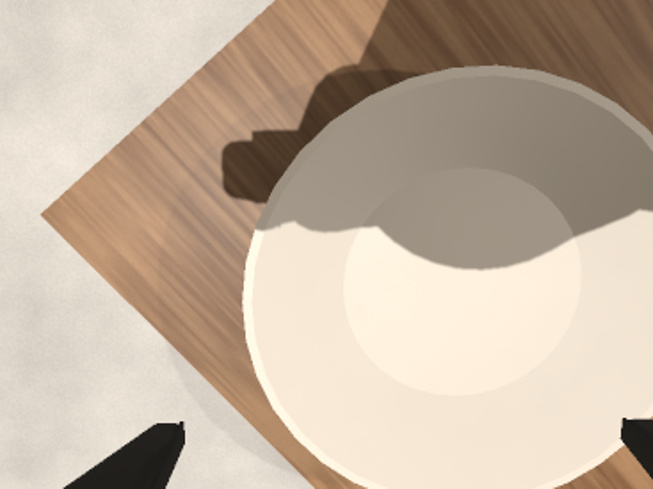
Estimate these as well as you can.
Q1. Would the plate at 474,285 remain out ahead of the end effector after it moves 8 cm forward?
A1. Yep

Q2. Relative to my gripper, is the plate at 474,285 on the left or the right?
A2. Right

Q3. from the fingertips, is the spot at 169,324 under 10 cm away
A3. Nope

